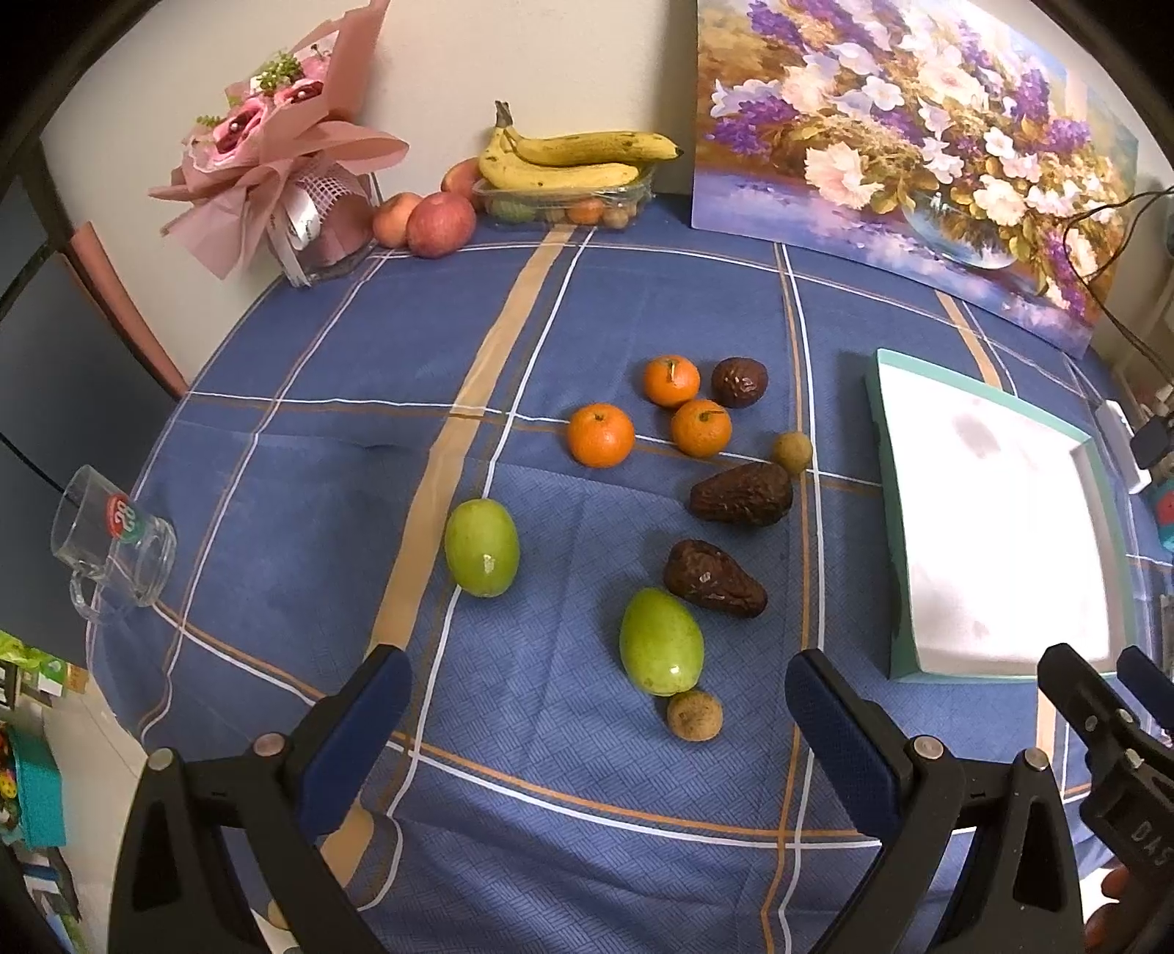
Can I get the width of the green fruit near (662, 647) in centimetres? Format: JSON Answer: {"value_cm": 3.8}
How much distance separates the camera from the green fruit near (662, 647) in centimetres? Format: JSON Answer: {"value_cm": 19.3}
